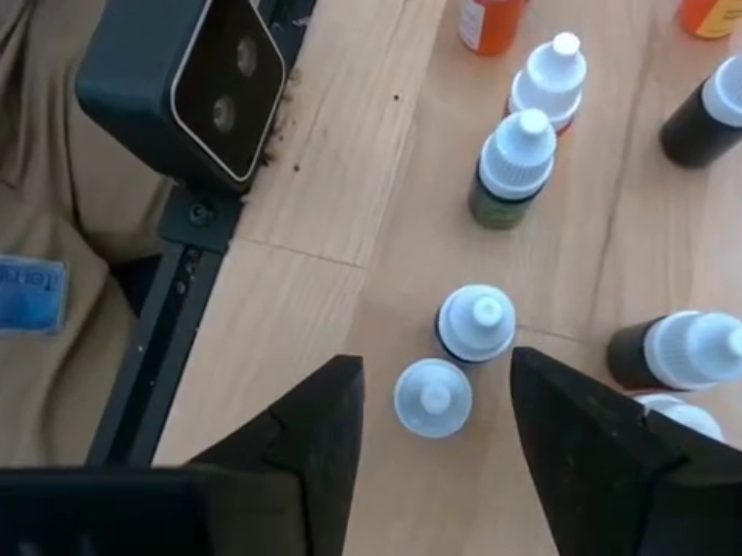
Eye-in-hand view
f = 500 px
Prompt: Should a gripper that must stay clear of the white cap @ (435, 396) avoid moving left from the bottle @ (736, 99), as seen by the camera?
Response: Yes.

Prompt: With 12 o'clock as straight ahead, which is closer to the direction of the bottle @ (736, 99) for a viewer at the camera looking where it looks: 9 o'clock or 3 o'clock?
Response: 3 o'clock.

